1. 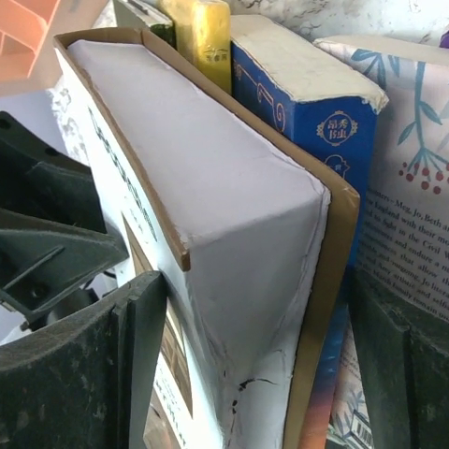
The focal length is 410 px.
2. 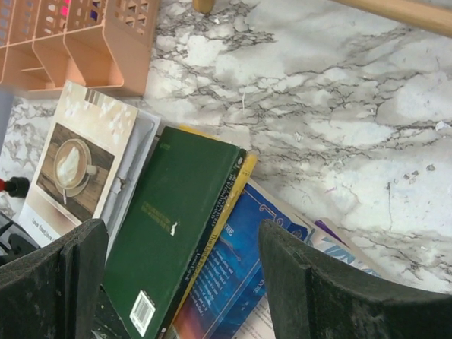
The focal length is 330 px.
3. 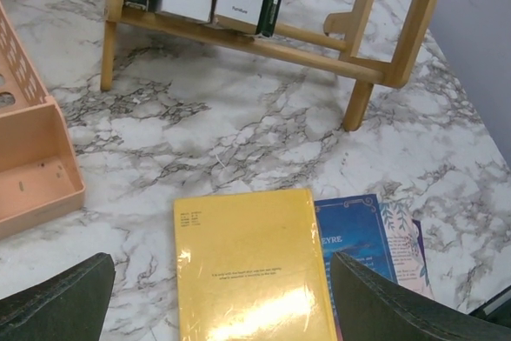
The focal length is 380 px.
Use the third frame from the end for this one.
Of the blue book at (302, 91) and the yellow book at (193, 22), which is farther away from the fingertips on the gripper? The yellow book.
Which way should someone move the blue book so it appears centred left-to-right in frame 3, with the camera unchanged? Left.
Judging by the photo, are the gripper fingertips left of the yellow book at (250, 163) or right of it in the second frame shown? Left.
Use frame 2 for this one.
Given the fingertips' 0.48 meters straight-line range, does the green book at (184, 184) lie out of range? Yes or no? No.
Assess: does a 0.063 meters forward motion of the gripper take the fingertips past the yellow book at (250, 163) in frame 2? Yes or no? No.
